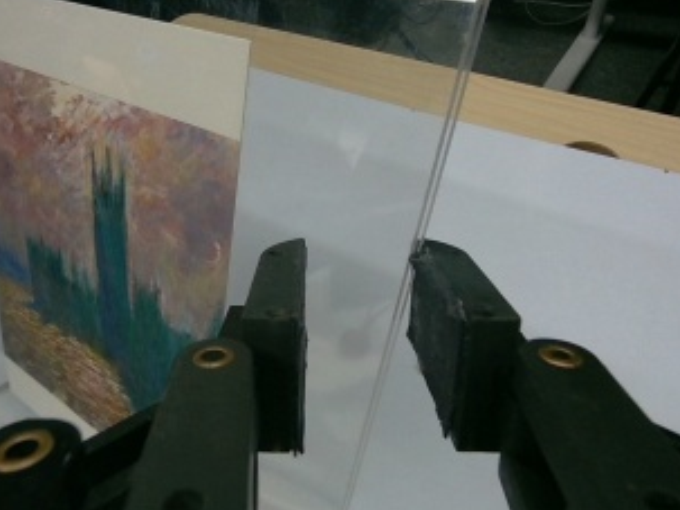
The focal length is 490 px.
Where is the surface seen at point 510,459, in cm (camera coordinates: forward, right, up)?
(7.5, 2.6, -3.1)

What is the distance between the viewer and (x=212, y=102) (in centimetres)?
9.9

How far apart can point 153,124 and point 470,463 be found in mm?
226

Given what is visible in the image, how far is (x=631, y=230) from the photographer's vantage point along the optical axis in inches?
13.09

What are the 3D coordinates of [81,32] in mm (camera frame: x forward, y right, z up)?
(132, -73, 63)

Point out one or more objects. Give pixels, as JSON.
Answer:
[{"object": "panel", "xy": [443, 149]}]

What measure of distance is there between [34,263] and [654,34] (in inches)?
74.55

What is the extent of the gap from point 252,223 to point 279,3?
0.144ft

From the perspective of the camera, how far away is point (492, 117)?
1.482ft

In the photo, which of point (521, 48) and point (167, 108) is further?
point (521, 48)

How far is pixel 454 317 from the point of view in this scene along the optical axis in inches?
3.04

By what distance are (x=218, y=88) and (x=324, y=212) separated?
3.3cm

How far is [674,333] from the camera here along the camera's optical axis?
28.7 centimetres

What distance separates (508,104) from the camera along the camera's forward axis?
0.461 meters

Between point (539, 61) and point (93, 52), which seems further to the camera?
point (539, 61)

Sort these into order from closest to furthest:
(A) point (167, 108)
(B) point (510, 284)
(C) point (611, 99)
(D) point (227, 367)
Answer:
(D) point (227, 367)
(A) point (167, 108)
(B) point (510, 284)
(C) point (611, 99)

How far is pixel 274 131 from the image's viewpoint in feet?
0.313

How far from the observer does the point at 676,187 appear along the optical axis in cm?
34.9
